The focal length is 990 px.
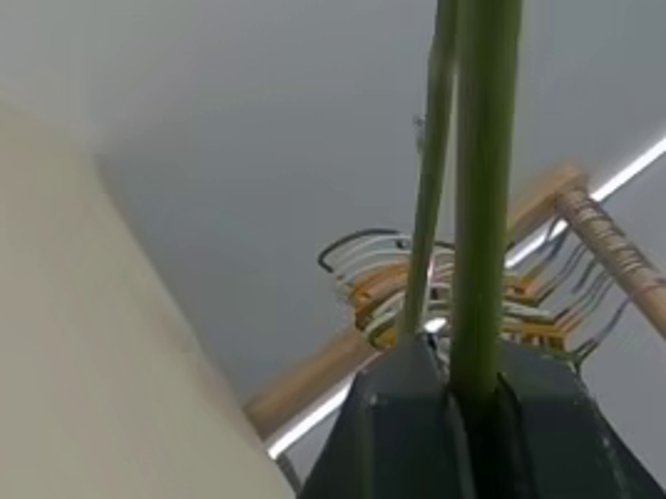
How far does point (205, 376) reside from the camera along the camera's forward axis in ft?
2.538

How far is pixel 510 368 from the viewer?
7.9 cm

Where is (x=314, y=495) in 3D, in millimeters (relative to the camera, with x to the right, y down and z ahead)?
(-1, 18, 71)

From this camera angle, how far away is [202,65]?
0.864m

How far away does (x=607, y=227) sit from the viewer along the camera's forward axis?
79.5 centimetres

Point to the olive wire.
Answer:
(485, 43)

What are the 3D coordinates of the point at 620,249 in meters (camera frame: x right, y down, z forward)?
(0.230, 0.001, 0.785)

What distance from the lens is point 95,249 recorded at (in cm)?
76.3

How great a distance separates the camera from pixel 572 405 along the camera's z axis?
0.075 meters

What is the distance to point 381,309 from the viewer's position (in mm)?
687

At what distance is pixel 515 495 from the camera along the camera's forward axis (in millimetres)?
68
